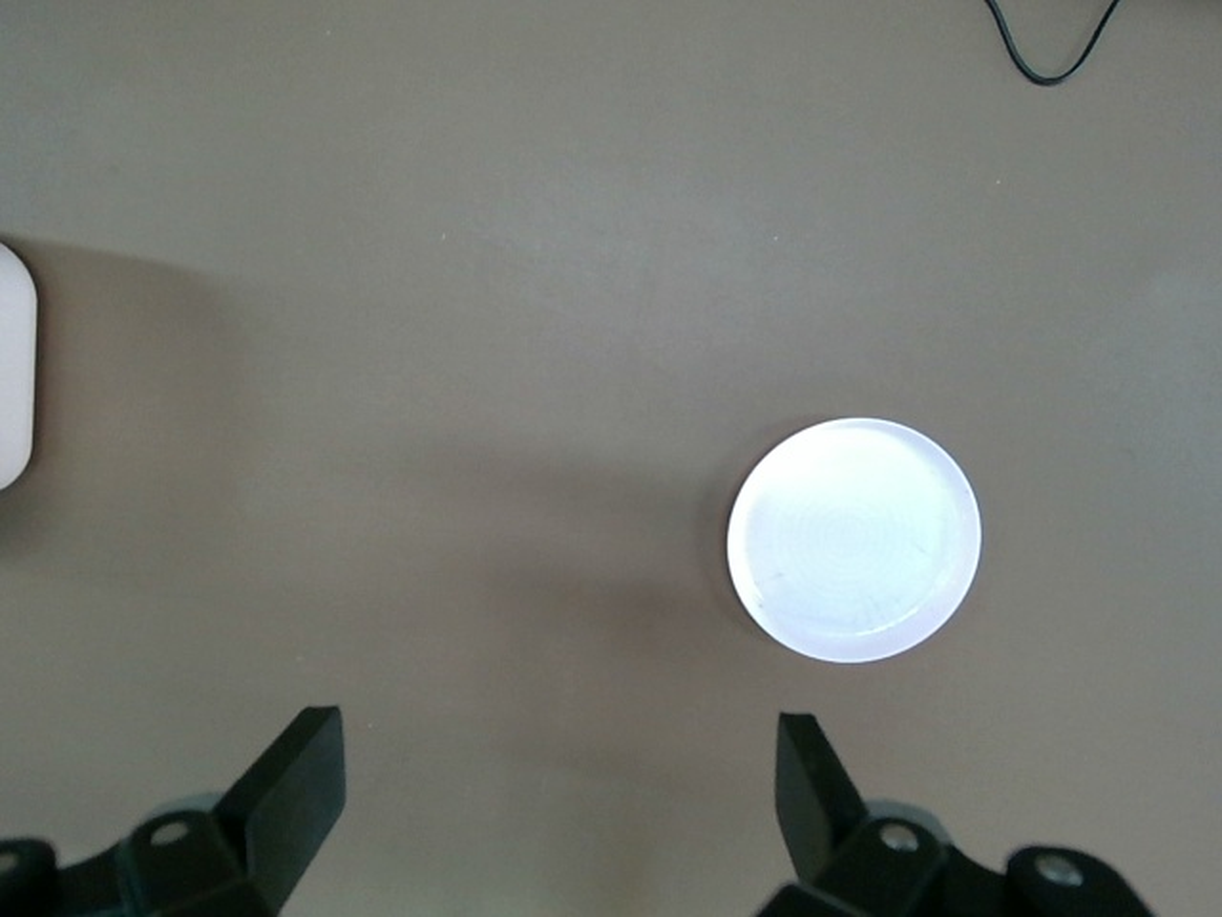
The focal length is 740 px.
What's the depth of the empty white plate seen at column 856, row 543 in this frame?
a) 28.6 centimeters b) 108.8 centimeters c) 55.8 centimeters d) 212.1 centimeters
c)
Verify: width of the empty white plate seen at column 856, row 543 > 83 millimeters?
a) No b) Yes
b)
